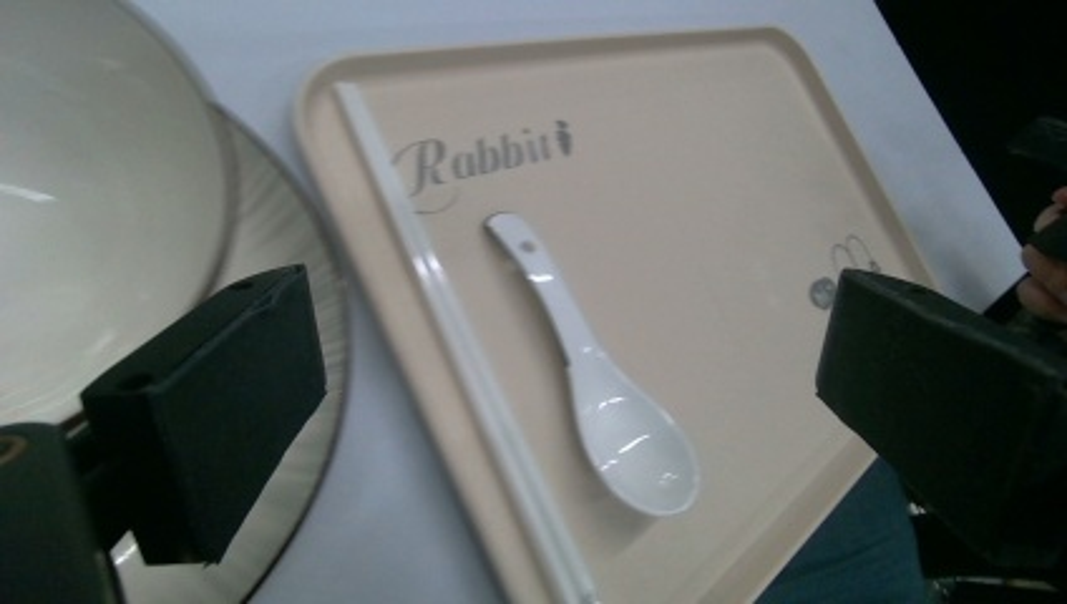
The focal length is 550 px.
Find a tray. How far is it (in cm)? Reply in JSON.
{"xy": [660, 144], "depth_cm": 29.8}
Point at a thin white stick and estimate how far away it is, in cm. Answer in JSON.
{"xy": [554, 544], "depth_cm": 19.6}
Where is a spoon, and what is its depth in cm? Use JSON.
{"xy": [637, 451], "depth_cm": 21.7}
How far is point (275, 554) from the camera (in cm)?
13.4
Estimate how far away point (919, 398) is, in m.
0.07
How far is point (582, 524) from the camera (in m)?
0.20
